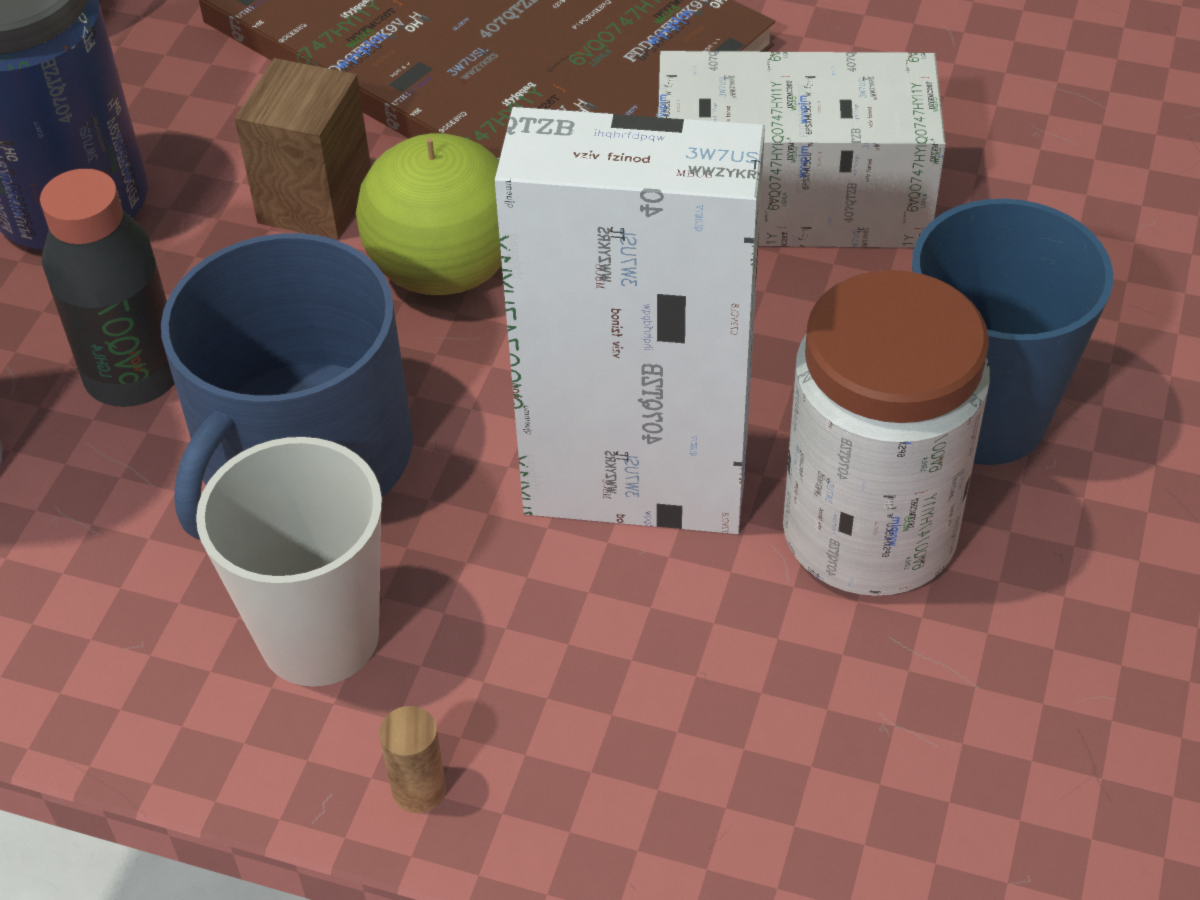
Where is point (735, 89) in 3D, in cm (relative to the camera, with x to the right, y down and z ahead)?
(6.1, -16.1, 86.6)

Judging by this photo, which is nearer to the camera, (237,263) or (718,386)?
(718,386)

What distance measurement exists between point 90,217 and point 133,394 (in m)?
0.097

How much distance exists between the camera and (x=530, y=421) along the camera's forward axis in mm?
750

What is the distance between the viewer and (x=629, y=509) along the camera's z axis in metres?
0.785

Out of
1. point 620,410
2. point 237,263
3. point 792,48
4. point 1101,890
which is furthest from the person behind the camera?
point 792,48

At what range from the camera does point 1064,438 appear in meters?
0.817

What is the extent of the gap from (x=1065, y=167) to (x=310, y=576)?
44.4cm

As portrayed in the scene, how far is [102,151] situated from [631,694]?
1.151ft

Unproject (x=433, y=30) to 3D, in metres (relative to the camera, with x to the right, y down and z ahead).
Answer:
(-0.084, -0.211, 0.975)

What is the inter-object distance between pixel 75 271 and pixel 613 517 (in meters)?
0.239

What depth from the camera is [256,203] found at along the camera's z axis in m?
0.901

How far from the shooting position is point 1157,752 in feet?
2.361

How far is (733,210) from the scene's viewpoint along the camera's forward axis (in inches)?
25.60

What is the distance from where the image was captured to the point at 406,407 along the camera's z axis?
2.636 feet

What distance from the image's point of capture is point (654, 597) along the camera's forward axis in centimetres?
77.0

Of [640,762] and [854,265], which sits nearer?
[640,762]
